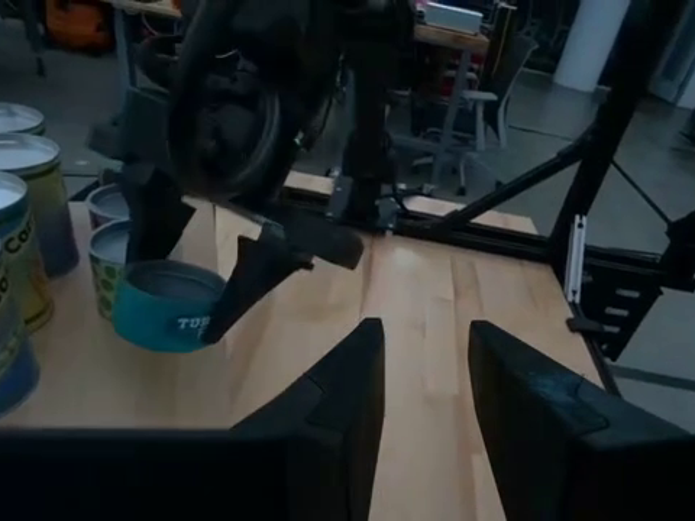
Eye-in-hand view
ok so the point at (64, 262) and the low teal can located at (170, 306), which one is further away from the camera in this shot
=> The point at (64, 262).
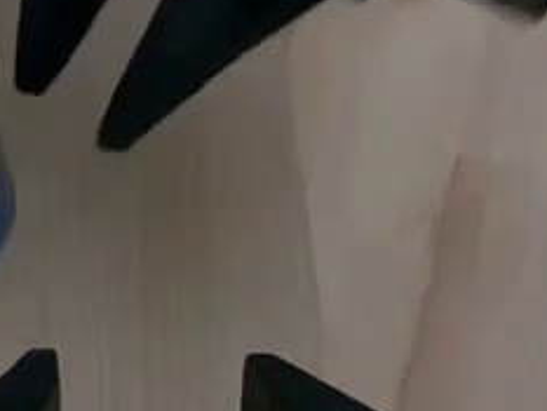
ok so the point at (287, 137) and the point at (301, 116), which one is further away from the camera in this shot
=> The point at (301, 116).
